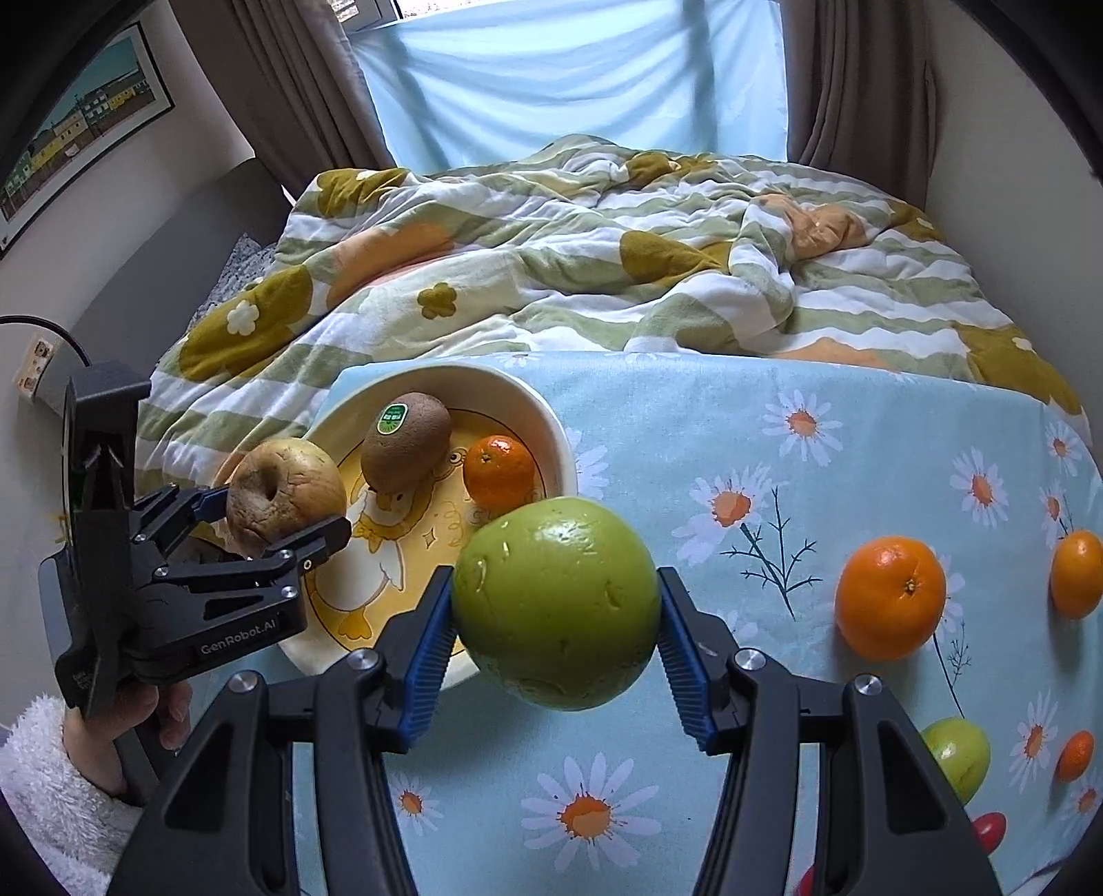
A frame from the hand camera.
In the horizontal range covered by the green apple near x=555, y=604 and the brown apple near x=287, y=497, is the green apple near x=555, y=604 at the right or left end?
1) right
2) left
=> 1) right
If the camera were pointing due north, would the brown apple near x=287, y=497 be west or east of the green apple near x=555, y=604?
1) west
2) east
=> 1) west
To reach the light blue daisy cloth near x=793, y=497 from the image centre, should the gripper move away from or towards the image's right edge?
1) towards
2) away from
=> 1) towards
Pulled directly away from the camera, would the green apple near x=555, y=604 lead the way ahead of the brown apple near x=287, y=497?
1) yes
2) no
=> 2) no
